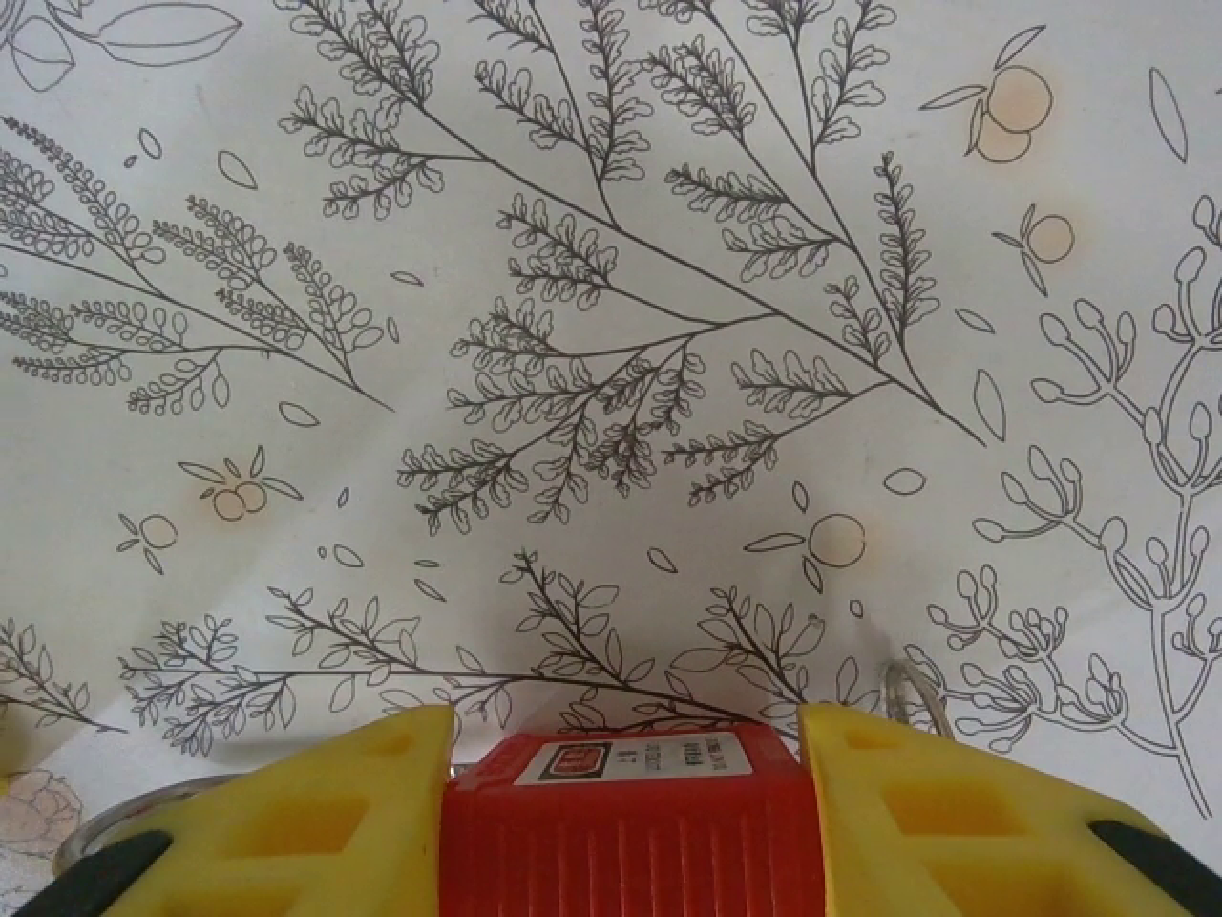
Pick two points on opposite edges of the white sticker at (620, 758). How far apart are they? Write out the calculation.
Real span ≈ 2.9 cm
Endpoints: (528, 763), (746, 753)
Span in pixels = sqrt((746 - 528)^2 + (763 - 753)^2) = 218 px
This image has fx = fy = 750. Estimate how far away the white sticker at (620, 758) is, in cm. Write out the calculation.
Depth = focal length * real span / span in pixels = 750 * 2.9 / 218 = 10.0 cm
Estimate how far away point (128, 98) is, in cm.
10.8
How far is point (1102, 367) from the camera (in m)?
0.113
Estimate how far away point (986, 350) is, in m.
0.113
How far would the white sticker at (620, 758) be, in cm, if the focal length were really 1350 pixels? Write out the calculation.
Depth = focal length * real span / span in pixels = 1350 * 2.9 / 218 = 18.0 cm
